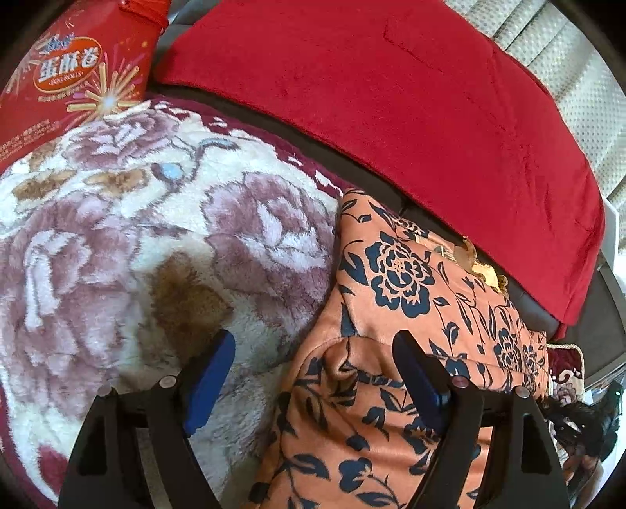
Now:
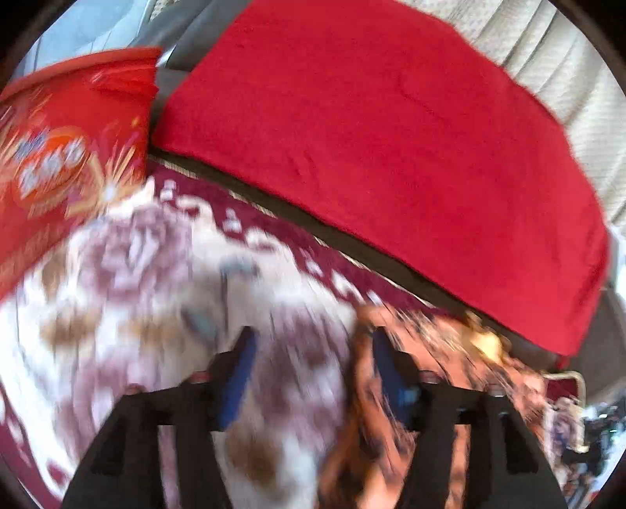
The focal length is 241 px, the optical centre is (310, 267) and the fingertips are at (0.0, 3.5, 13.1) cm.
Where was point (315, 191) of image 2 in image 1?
[302, 110]
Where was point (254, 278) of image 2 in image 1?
[233, 151]
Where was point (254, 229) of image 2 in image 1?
[238, 130]
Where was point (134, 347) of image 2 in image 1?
[97, 187]
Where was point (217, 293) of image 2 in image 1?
[193, 155]
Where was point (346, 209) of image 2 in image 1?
[333, 126]
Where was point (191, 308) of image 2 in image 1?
[163, 164]
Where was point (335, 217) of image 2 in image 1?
[322, 134]
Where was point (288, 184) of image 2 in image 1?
[277, 103]
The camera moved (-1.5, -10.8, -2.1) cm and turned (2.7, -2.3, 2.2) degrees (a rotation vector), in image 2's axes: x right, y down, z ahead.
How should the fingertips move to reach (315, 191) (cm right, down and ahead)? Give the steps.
Match in image 1: (302, 110)
Lens distortion: too large to triangulate
Estimated depth ≈ 33.0 cm
Right of the camera ≈ 0.7 cm
Down from the camera ≈ -10.7 cm
From the fingertips = (right, down, depth) - fingertips = (0.7, -10.7, 33.0) - (0.0, 3.5, 13.1) = (0.7, -14.2, 19.9) cm
Between the fingers? no
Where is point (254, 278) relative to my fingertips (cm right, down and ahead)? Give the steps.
Match in image 1: (233, 151)
Lens distortion: too large to triangulate
Estimated depth ≈ 23.3 cm
Right of the camera = (x - centre x) × depth / focal length = (254 - 310) × 23.3 / 241 = -5.4 cm
Down from the camera = (y - centre y) × depth / focal length = (278 - 267) × 23.3 / 241 = 1.1 cm
From the fingertips = (right, down, depth) - fingertips = (-5.4, 1.1, 23.3) - (0.0, 3.5, 13.1) = (-5.4, -2.4, 10.2) cm
Between the fingers? no
